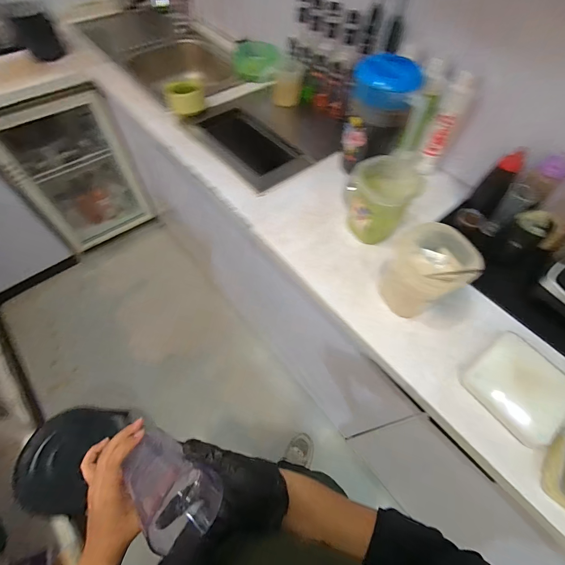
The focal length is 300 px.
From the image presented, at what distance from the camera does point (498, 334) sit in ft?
2.03

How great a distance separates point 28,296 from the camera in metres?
1.61

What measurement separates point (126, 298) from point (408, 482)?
1.59 meters

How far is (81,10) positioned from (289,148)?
4.510 feet

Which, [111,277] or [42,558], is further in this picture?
[111,277]

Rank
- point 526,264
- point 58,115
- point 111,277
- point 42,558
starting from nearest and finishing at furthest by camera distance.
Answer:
1. point 526,264
2. point 42,558
3. point 58,115
4. point 111,277

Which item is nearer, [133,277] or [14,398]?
[14,398]

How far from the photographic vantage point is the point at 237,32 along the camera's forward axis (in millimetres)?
1451

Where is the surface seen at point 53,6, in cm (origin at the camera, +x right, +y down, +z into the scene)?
(-101.5, -122.4, 133.1)

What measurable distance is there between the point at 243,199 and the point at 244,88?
52.6 centimetres

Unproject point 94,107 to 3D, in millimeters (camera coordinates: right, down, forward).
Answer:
(-842, -784, 1340)

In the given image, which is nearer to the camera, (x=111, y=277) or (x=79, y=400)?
(x=79, y=400)

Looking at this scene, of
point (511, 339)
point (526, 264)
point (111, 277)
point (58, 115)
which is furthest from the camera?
point (111, 277)

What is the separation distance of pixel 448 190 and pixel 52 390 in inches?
73.36

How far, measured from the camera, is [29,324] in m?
1.57

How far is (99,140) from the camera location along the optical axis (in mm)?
1467

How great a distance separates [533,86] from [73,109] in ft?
5.34

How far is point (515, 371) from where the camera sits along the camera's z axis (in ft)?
1.89

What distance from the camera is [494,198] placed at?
2.522ft

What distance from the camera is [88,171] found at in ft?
5.06

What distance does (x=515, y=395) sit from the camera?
0.55 meters

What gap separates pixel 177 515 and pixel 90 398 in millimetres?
1348

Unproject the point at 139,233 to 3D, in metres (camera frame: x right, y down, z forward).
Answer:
(-0.879, -0.303, 1.837)
